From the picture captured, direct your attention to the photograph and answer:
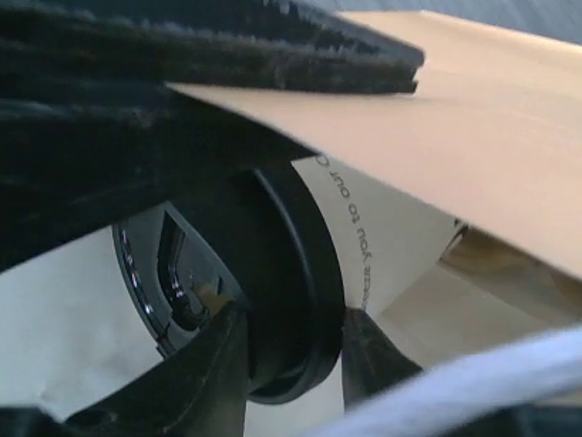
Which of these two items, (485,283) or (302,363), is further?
(485,283)

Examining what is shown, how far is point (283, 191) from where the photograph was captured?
13.7 cm

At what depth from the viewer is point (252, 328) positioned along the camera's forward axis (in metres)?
0.136

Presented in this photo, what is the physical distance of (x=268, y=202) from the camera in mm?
140

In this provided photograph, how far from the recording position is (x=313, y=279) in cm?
13.7

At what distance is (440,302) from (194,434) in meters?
0.219

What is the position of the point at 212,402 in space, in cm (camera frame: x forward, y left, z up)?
(8.5, 1.2, -2.8)

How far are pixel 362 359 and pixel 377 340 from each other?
0.011m

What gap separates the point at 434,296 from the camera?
273mm

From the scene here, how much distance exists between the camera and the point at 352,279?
0.148m

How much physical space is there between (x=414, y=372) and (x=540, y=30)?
0.957 feet

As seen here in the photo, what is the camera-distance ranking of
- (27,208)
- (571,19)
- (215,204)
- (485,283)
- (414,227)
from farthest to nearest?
(571,19), (485,283), (414,227), (215,204), (27,208)

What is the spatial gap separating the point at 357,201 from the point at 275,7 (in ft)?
0.299

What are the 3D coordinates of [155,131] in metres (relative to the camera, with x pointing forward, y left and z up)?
(0.061, 0.015, 0.009)

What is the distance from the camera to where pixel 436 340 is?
27.3 cm

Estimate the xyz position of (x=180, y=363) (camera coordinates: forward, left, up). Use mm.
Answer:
(98, 20, -26)

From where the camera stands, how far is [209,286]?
15.7 centimetres

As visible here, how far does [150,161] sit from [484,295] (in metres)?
0.234

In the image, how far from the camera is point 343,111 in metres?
0.076

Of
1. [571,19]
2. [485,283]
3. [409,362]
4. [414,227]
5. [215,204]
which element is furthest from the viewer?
[571,19]

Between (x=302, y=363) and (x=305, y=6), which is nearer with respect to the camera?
(x=305, y=6)

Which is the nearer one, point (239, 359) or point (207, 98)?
point (207, 98)
